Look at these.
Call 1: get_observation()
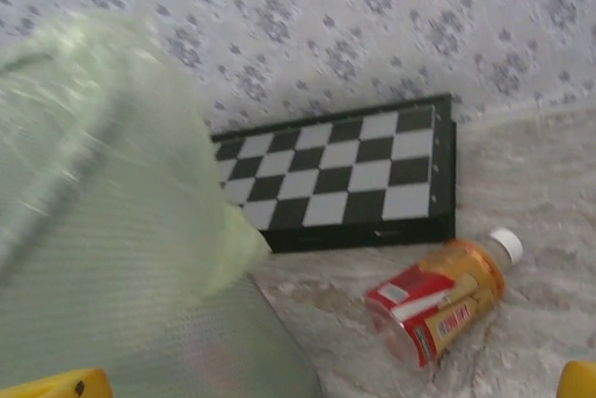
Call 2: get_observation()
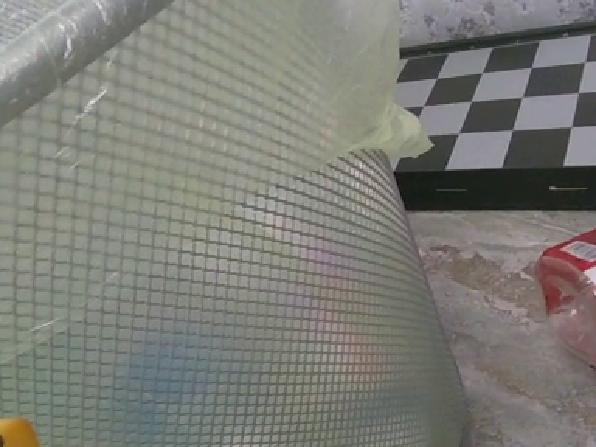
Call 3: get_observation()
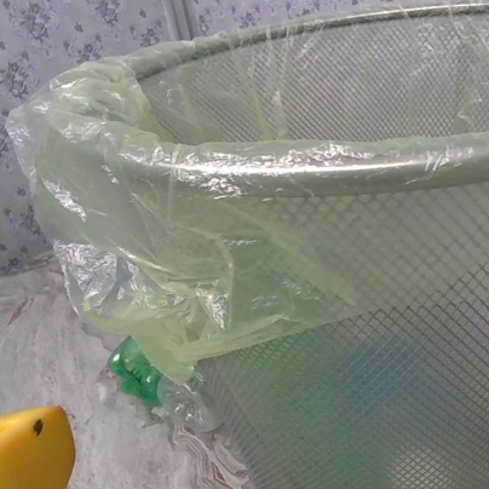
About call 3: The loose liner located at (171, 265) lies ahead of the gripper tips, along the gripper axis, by 5.9 centimetres.
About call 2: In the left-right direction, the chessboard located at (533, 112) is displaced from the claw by 14.5 centimetres to the right.
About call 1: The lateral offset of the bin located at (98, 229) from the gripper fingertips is 6.8 centimetres to the left.
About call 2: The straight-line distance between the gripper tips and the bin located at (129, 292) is 6.1 centimetres.
